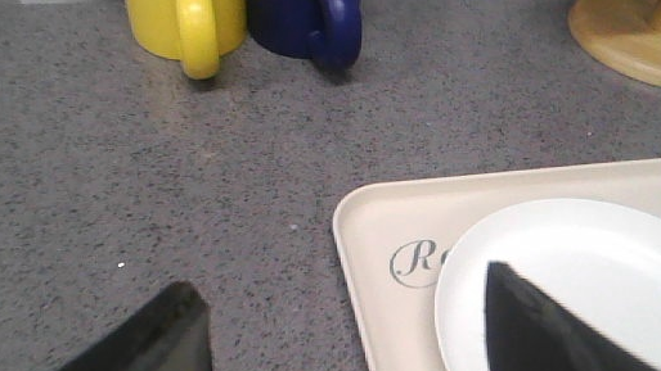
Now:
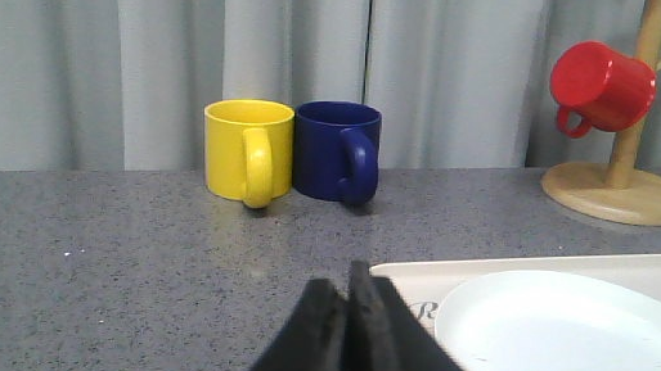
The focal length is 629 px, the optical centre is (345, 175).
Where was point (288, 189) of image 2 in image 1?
[243, 39]
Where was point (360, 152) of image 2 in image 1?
[337, 1]
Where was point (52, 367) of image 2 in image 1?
out of view
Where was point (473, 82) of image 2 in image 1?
out of view
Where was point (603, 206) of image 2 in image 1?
[645, 63]
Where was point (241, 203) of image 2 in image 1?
[179, 66]
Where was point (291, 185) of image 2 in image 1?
[246, 33]
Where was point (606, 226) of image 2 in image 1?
[646, 94]
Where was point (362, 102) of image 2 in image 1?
out of view
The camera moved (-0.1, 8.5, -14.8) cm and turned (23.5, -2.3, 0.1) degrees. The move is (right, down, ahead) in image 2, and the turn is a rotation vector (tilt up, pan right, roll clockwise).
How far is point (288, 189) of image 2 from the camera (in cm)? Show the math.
Same point in image 1: (243, 39)
Lens distortion: small
With the camera's turn undone = (243, 39) rotated by (-23.5, 2.3, -0.1) degrees = (269, 301)
Shift in y = 301 - 189 = 112 px
Pixels from centre = 301 - 175 = 126 px
Depth = (focal length * move down - pixels from centre * move ahead) / shift = (629 * 8.5 - 126 * (-14.8)) / 112 = (5346.5 - (-1864.8)) / 112 = 7211.3 / 112 = 64.4 cm
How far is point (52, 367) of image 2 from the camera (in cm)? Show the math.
Same point in image 1: out of view, so can't triangulate
Depth: about 37.8 cm
